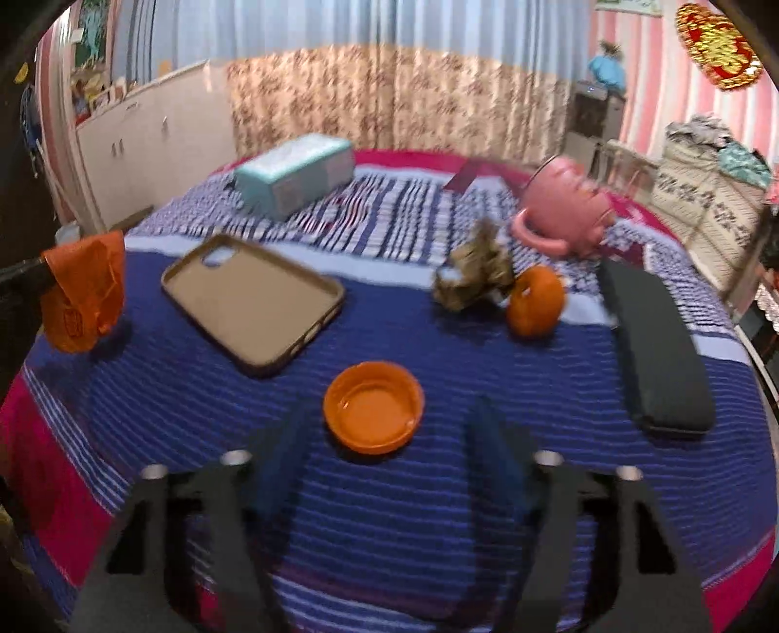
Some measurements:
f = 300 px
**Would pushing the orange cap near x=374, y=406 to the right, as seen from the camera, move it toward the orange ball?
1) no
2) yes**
2)

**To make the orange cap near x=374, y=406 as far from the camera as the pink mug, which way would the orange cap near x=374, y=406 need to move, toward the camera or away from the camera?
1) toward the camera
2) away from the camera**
2)

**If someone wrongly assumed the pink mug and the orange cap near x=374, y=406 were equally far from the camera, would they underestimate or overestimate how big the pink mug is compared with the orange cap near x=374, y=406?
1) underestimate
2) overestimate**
1)

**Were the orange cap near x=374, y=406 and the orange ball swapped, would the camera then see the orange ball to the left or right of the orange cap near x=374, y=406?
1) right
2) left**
2)

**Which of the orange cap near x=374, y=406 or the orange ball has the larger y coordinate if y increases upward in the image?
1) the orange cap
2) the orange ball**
2)

